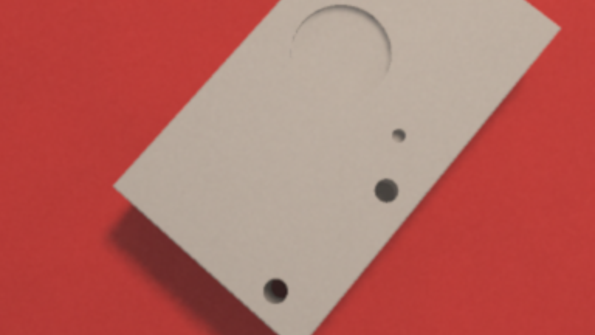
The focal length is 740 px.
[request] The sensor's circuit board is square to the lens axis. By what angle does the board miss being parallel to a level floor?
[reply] 7°.
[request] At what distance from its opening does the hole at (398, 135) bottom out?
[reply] 5 mm.
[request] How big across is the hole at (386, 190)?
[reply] 10 mm.
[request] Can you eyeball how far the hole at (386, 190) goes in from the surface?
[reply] 17 mm.
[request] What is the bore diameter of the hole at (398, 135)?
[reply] 6 mm.
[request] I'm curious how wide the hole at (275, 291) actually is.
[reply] 10 mm.
